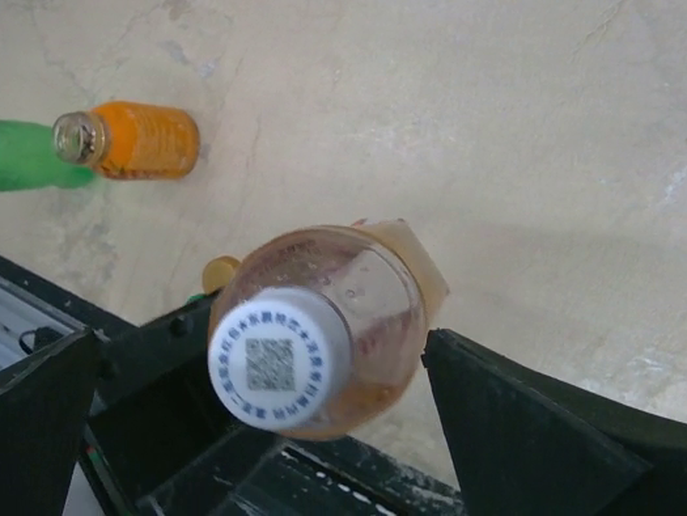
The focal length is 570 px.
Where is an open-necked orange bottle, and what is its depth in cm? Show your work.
Position in the image: (127, 139)
Edge pixels: (54, 140), (198, 140)
Apparent size = 198 - 54 = 144 px
Real size: about 11.8 cm
Distance from the camera = focal length * real size / apparent size = 570 * 11.8 / 144 = 46.7 cm
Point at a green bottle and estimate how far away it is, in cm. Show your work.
Position in the image: (0, 155)
Edge pixels: (6, 121), (6, 190)
Apparent size = 190 - 121 = 69 px
Real size: about 5.9 cm
Distance from the camera = focal length * real size / apparent size = 570 * 5.9 / 69 = 48.7 cm
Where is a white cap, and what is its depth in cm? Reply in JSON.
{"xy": [281, 345], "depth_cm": 12.3}
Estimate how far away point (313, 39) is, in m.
0.429
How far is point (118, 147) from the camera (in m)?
0.423
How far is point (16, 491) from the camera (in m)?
0.097
